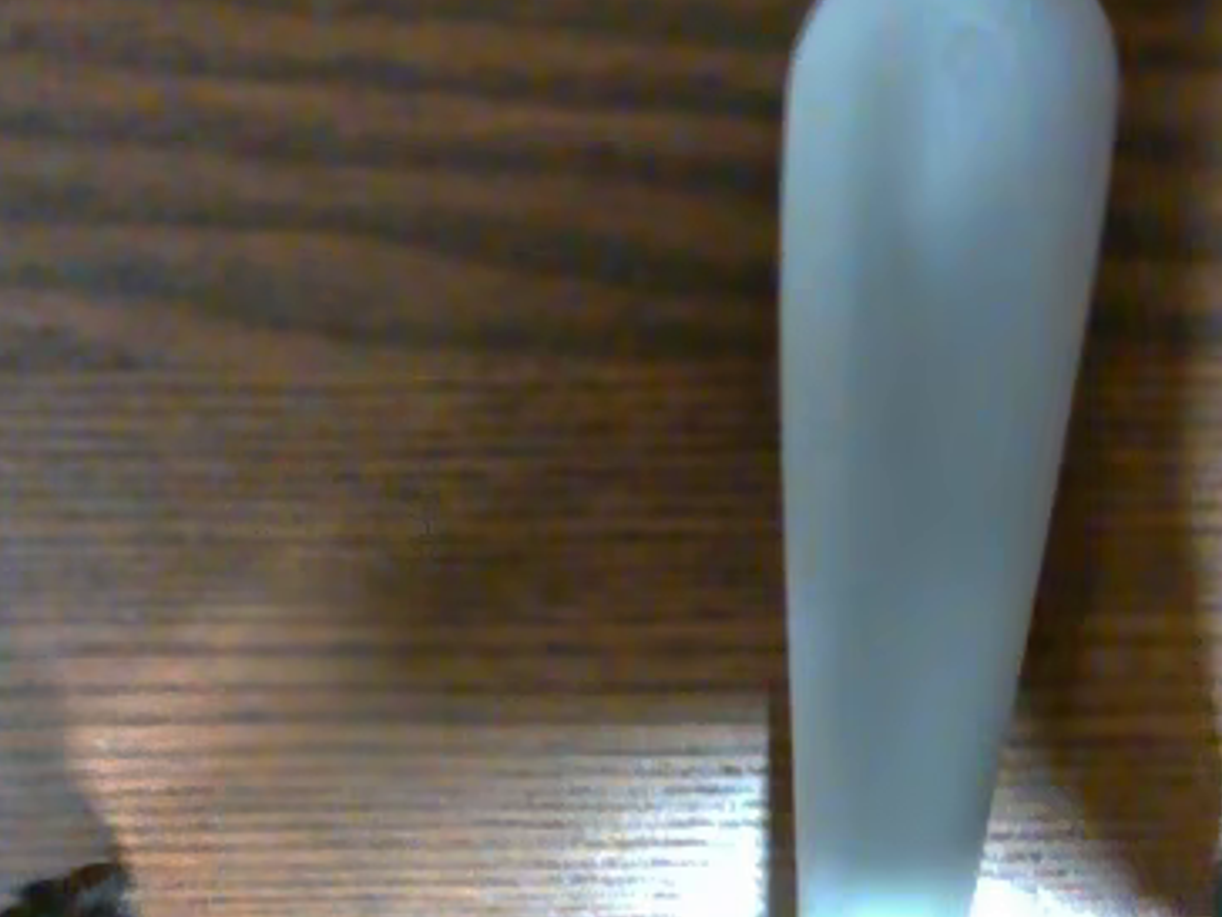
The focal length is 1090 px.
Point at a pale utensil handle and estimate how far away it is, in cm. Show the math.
Pixel: (945, 431)
Endpoints: (782, 521), (1047, 540)
Apparent span = √((1047 - 782)² + (540 - 521)²) = 266 px
Real span ≈ 2.0 cm
Distance = focal length × real span / apparent span = 1090 × 2.0 / 266 = 8.2 cm
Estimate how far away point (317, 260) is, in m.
0.081
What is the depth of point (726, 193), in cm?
8.0
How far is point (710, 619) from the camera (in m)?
0.090
